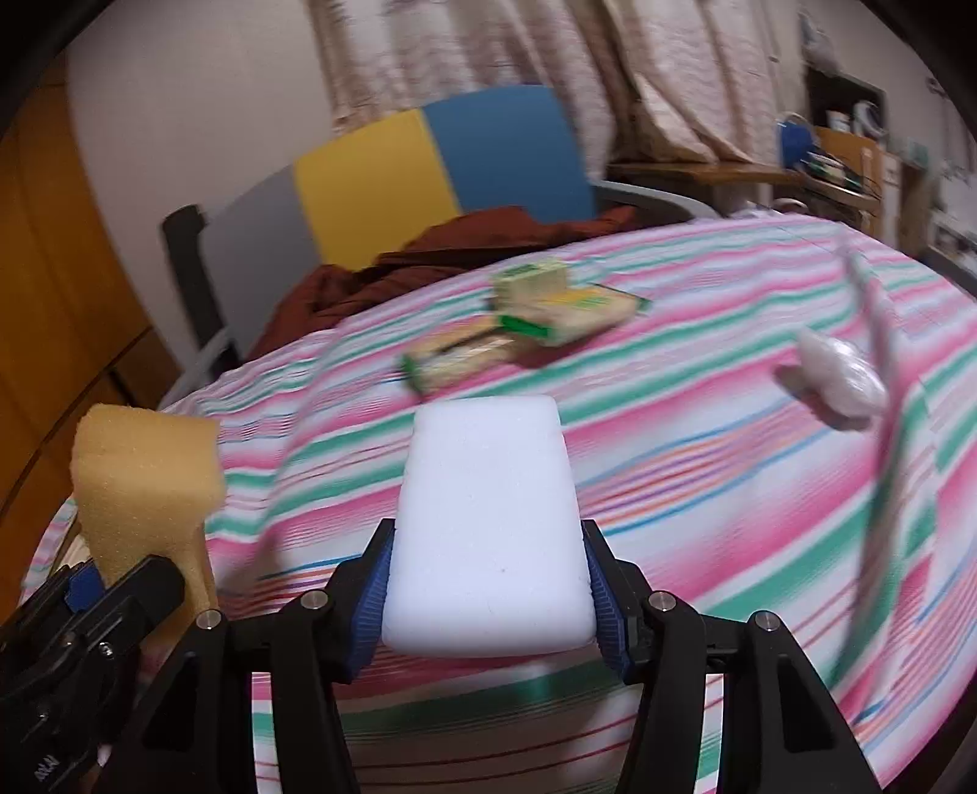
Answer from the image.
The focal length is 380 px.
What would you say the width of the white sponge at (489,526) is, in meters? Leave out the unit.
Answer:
0.056
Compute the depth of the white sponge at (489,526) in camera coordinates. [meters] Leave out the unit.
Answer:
0.108
